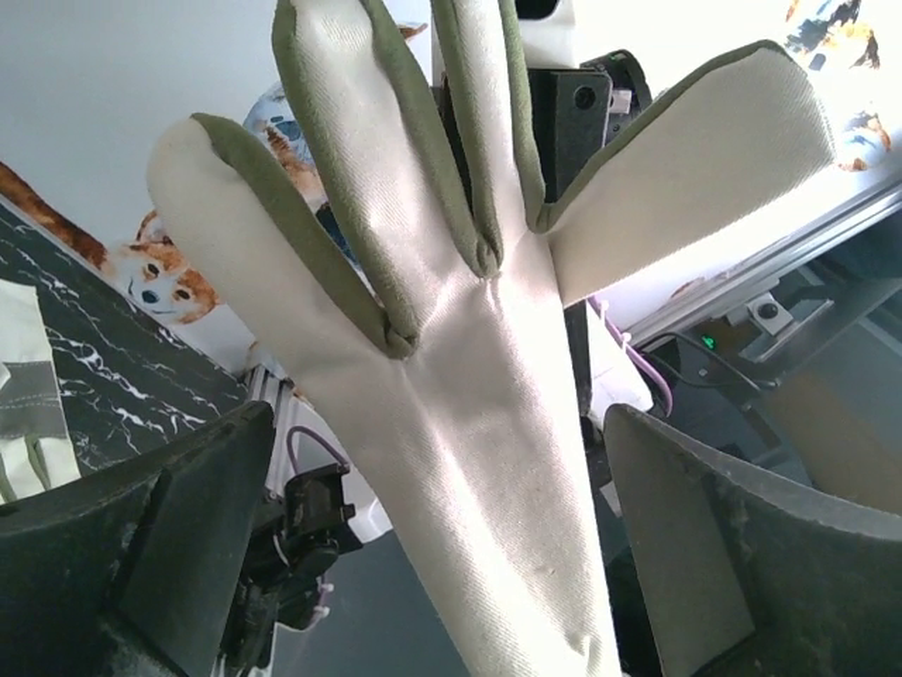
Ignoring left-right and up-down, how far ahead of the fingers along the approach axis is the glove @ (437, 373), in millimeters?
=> 6
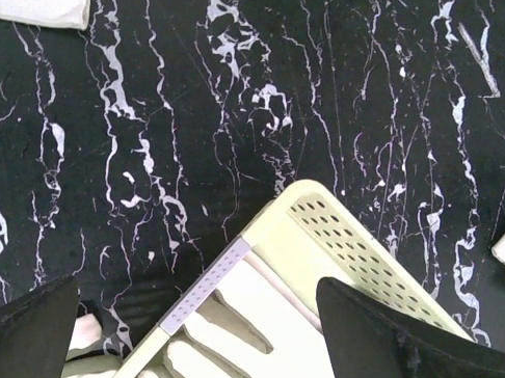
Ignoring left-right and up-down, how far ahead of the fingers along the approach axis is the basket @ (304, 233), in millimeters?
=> 150
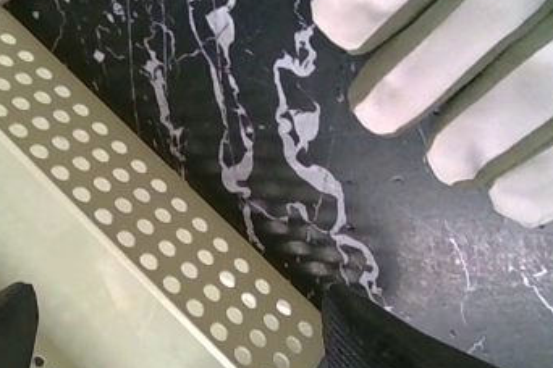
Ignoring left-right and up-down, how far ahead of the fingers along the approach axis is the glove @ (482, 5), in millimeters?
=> 121
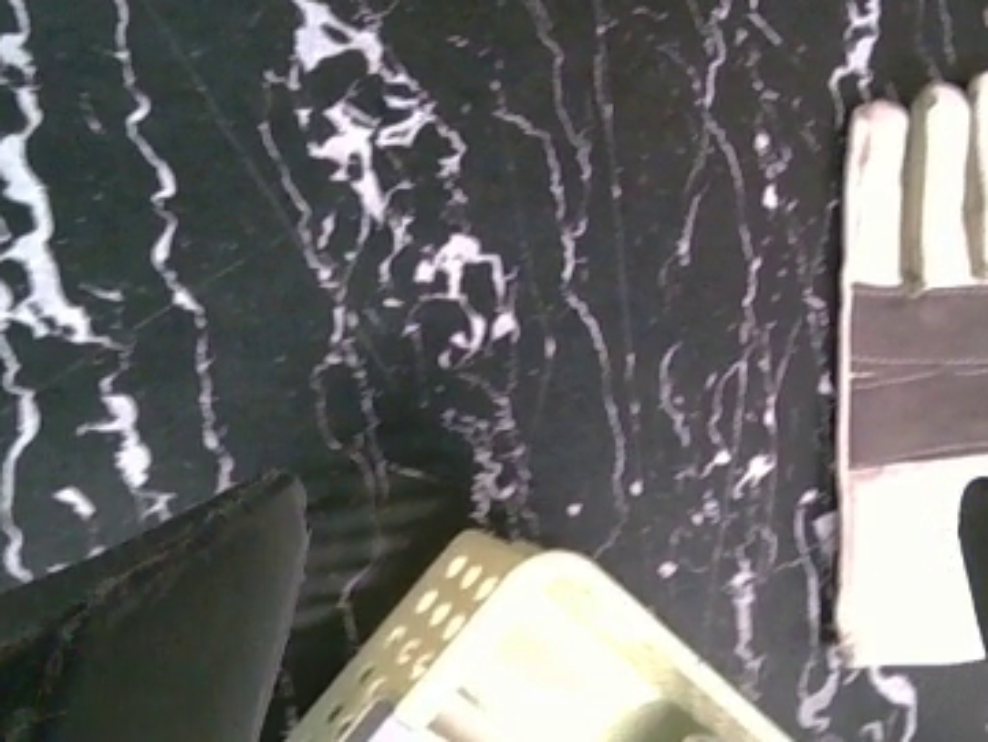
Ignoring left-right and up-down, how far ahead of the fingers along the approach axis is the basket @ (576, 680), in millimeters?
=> 85
